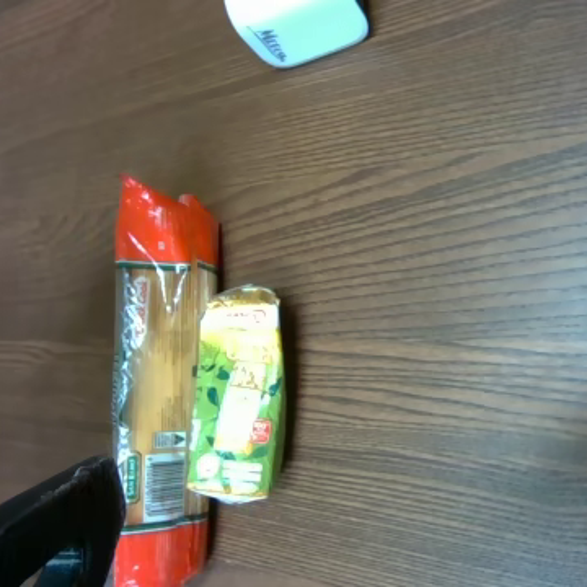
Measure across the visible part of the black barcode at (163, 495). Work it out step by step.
True span: about 4.1 cm
Edge pixels: (163, 519), (165, 456)
Span in the image = sqrt((165 - 163)^2 + (519 - 456)^2) = 63 px
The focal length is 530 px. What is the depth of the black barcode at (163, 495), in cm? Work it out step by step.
Depth = focal length * true span / span in the image = 530 * 4.1 / 63 = 34.5 cm
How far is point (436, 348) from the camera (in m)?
0.334
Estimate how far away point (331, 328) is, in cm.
36.8
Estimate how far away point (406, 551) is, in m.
0.328
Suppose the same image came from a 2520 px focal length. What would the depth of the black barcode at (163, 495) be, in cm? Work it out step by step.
Depth = focal length * true span / span in the image = 2520 * 4.1 / 63 = 164.0 cm
